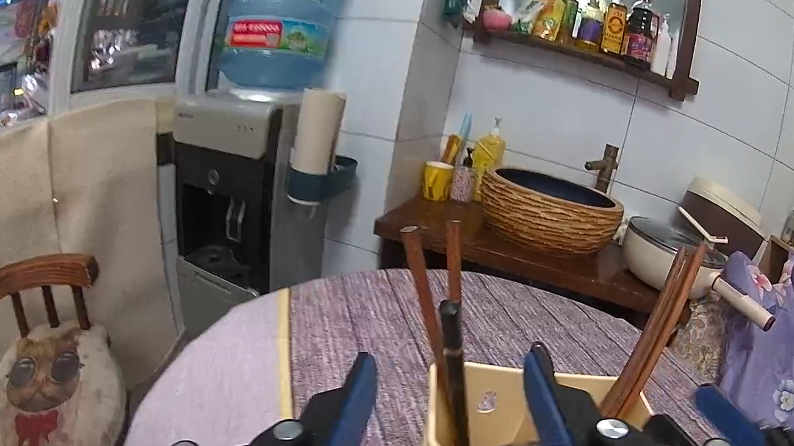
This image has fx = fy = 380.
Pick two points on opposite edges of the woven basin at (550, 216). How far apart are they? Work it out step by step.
Real span ≈ 33.8 cm
Opposite edges: (480, 195), (615, 234)
Span in the image = sqrt((615 - 480)^2 + (234 - 195)^2) = 141 px
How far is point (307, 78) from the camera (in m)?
0.723
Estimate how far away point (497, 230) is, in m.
0.899
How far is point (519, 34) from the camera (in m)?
0.939
